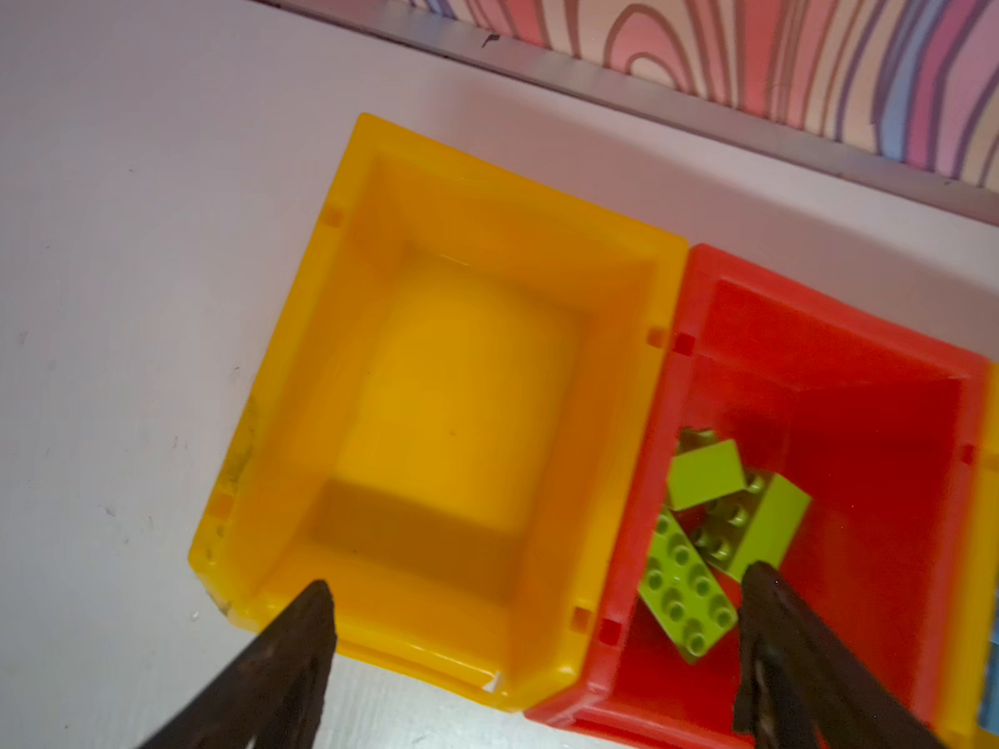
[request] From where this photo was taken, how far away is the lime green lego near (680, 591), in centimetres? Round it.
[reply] Around 18 cm.
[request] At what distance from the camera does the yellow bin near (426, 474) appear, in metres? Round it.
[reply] Around 0.20 m.
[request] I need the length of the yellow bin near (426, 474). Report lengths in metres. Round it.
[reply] Around 0.18 m.
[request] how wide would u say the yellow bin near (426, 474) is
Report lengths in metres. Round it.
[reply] Around 0.12 m.
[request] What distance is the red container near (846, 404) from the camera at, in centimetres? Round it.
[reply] Around 20 cm.
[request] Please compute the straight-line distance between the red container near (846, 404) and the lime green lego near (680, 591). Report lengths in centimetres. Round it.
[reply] Around 11 cm.
